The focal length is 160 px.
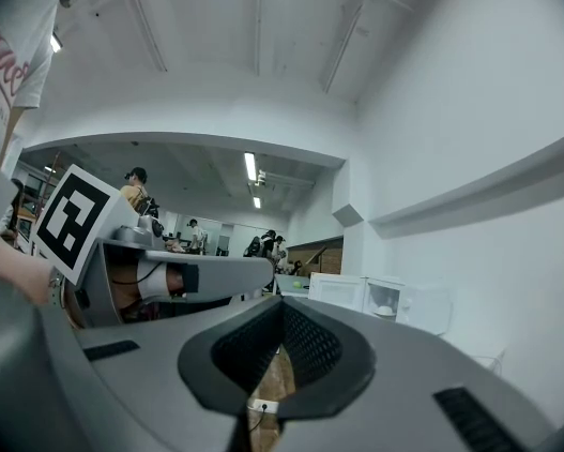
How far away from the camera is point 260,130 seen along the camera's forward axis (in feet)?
5.041

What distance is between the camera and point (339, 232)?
2.127 m

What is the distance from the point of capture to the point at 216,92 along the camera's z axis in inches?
62.07

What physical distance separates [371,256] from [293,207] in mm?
4707

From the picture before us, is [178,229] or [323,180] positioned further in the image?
[178,229]

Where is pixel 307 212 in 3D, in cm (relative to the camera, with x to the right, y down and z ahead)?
(68.5, -35.7, 425.1)

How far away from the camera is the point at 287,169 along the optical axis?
409.4 cm

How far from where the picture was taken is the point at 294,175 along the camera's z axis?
423.2 cm

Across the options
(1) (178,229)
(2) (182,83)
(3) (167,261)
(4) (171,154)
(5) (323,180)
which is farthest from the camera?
(1) (178,229)

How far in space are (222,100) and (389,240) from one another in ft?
7.724

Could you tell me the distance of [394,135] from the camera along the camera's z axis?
1.040 metres

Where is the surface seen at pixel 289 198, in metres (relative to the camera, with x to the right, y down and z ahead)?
(0.262, -0.965, 5.620)

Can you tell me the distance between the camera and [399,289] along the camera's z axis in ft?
2.180

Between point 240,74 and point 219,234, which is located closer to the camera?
point 240,74

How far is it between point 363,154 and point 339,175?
34.4cm

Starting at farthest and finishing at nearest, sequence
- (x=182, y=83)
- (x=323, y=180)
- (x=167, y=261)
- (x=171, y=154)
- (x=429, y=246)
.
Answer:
1. (x=171, y=154)
2. (x=323, y=180)
3. (x=182, y=83)
4. (x=429, y=246)
5. (x=167, y=261)

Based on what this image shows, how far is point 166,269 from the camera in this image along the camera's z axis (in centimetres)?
8.1

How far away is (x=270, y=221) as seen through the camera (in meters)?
5.973

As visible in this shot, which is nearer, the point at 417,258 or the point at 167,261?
the point at 167,261

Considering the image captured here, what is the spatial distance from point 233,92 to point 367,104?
1633mm

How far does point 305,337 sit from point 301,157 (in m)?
1.839

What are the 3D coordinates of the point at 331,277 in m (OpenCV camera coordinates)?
(0.305, 0.325, 0.959)

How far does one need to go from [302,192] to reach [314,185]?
1068 millimetres
